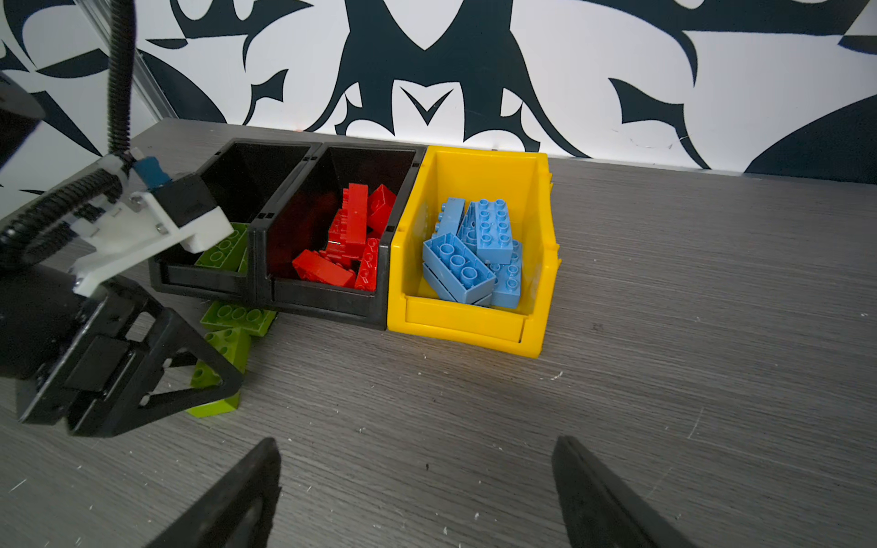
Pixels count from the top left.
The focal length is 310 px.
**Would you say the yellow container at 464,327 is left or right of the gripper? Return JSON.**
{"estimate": "right"}

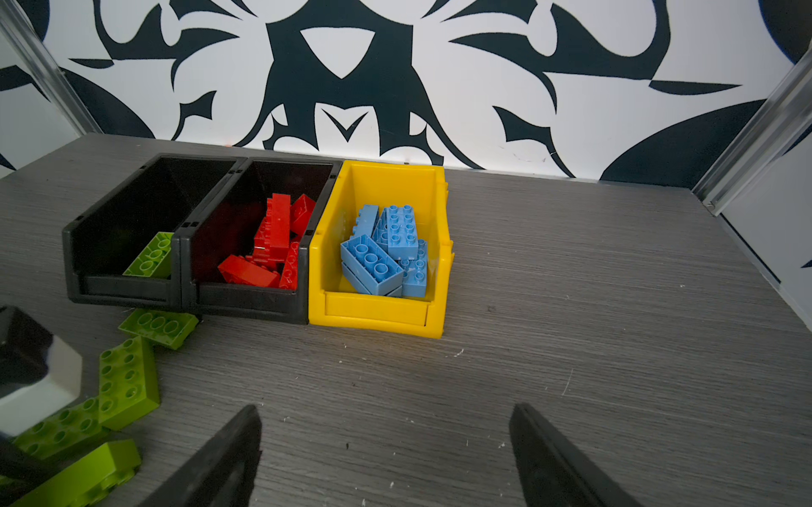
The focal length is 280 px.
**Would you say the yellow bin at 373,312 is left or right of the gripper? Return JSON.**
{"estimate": "left"}

